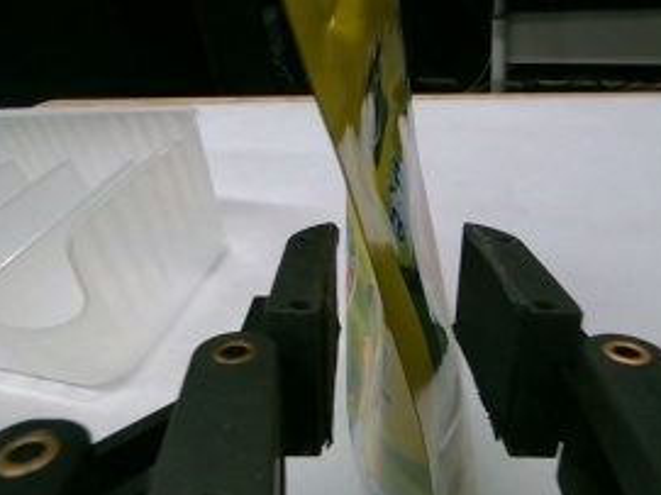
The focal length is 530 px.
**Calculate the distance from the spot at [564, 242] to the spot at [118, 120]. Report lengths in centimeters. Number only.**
28.0

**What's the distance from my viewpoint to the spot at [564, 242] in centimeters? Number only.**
29.7

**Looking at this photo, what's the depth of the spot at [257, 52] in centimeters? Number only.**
166.0

